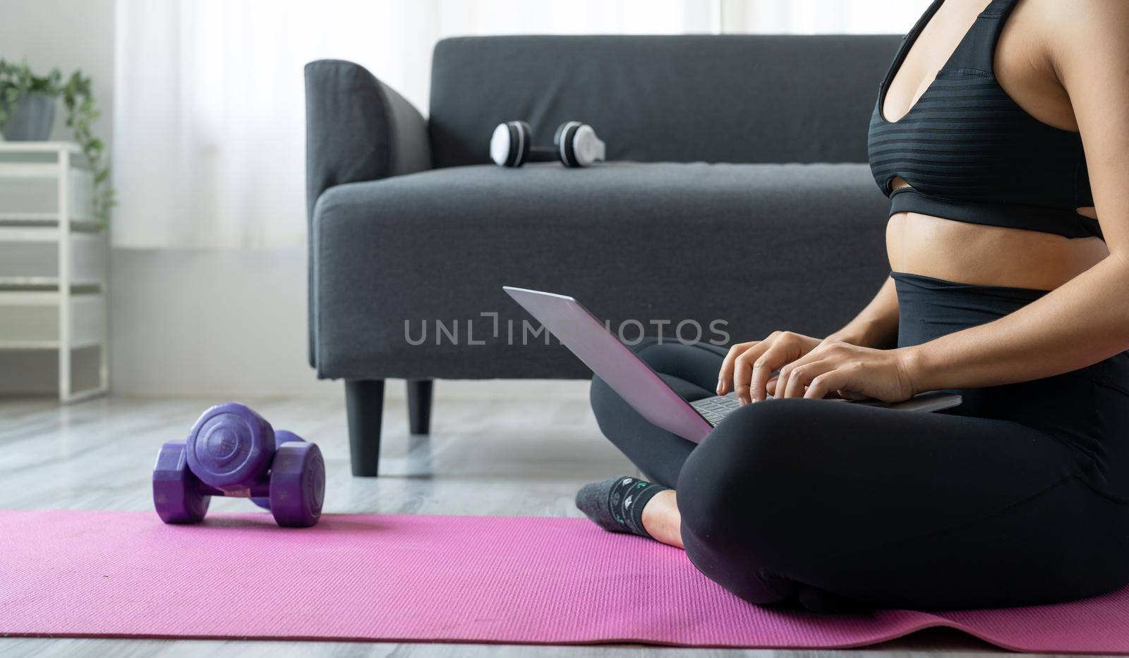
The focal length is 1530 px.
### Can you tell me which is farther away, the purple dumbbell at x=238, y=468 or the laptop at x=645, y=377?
the purple dumbbell

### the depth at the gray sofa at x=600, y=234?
1.97 m

